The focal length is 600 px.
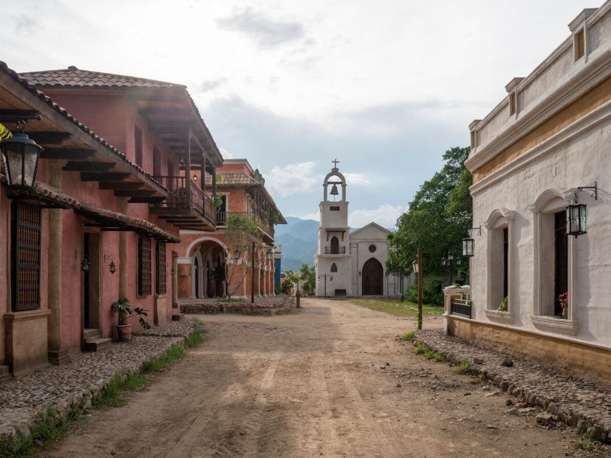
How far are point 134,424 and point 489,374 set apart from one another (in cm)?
512

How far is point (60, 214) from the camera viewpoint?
9.36 meters

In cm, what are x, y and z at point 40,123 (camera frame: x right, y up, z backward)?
(-335, 134, -758)

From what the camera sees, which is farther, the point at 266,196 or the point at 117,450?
the point at 266,196

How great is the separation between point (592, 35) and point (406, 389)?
5.36m

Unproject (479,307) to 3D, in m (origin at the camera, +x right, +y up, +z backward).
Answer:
(3.69, -1.66, -12.82)

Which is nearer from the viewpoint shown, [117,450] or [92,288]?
[117,450]

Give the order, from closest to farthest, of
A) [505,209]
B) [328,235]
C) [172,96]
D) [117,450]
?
[117,450]
[505,209]
[172,96]
[328,235]

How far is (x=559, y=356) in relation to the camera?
28.7 ft

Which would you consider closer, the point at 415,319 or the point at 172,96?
the point at 172,96

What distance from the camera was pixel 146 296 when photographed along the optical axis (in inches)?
613

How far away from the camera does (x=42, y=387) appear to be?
23.4 ft

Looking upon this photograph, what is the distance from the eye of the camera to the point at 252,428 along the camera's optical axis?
611cm

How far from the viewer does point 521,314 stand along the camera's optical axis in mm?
10417

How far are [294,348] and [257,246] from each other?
1931cm

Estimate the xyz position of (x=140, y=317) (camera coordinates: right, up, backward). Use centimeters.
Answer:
(-380, -204, -1386)

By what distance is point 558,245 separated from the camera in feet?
31.4

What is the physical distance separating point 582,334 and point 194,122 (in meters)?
10.9

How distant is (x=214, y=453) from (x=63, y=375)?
12.5 ft

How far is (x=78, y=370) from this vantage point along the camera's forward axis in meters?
8.51

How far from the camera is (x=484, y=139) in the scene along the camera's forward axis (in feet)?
43.1

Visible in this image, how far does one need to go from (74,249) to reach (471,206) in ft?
83.8

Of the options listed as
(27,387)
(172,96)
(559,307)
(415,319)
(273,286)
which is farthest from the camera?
(273,286)
